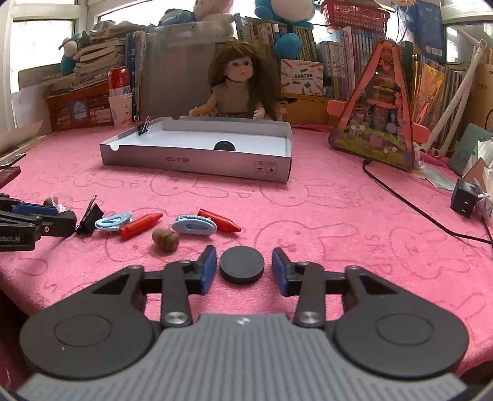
If the black binder clip at pixel [93, 213] were picked up and set down at the light blue oval clip at pixel [189, 223], which way would it have moved across the image: left or right? -> right
In terms of the image's left and right, which way does the black binder clip at pixel [93, 213] go to reach the black disc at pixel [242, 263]? -> right
